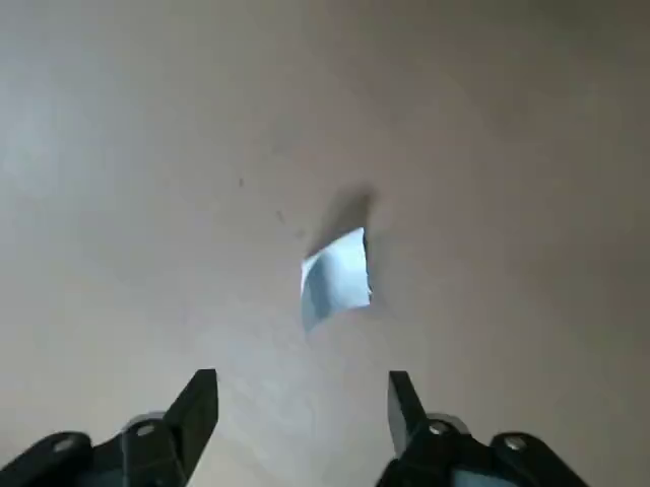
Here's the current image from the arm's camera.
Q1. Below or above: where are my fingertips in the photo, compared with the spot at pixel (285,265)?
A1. below

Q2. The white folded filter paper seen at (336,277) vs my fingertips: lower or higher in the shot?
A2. higher

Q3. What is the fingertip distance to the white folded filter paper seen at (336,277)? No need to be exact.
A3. about 6 in

